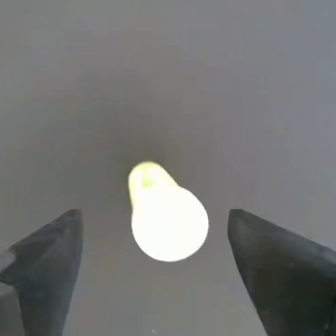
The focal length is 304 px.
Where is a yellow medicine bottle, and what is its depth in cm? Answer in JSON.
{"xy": [167, 213], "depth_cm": 11.4}
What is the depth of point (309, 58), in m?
0.162
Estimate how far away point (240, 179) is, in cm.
17.6
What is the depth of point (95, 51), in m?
0.150
